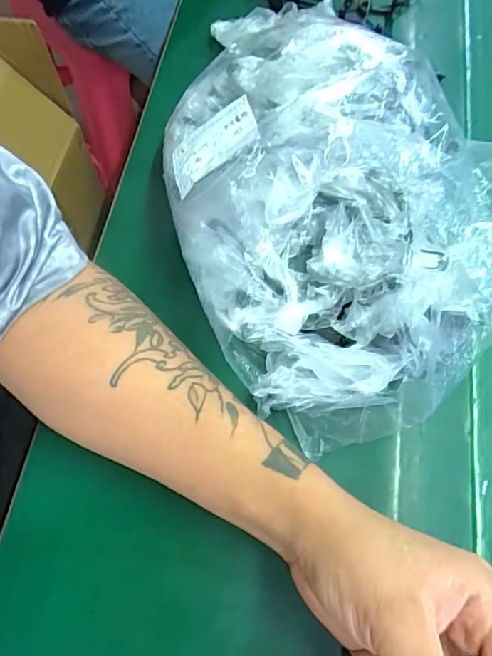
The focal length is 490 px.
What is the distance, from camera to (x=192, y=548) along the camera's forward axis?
0.323 m

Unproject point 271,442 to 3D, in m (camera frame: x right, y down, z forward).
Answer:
(0.015, 0.066, 0.286)

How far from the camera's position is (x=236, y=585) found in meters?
0.311

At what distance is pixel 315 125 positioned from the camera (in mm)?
322

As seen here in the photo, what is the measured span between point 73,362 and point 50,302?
3.9 centimetres

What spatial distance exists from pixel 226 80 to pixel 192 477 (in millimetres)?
292

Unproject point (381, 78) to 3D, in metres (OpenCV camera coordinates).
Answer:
(0.090, -0.165, 0.316)

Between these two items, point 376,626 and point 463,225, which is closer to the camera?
point 376,626

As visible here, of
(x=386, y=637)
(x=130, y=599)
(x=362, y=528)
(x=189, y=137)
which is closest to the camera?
(x=386, y=637)

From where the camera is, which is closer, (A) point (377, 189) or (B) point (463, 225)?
(B) point (463, 225)

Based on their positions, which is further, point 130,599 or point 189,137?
point 189,137

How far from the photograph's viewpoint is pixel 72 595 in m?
0.320

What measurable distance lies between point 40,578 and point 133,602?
64 millimetres

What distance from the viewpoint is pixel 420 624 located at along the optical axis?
0.215 m

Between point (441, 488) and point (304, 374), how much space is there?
11.8 centimetres

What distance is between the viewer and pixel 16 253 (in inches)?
11.43

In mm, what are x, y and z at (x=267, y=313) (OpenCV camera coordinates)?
(15, -11, 346)

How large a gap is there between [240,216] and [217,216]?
0.90 inches

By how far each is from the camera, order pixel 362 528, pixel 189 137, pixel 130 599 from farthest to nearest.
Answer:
pixel 189 137
pixel 130 599
pixel 362 528

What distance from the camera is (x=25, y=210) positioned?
0.947 ft

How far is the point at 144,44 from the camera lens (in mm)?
709

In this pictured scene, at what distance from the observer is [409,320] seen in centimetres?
31.3

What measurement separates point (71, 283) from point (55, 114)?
658mm
